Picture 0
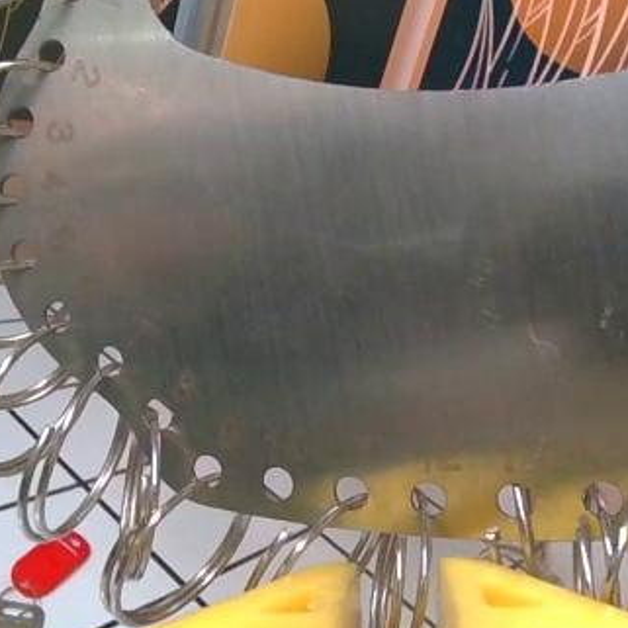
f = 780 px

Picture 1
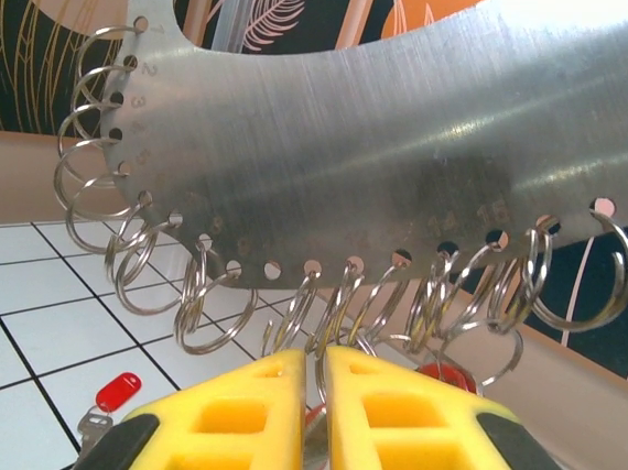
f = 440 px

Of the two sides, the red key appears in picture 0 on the left.
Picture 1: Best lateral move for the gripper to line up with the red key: left.
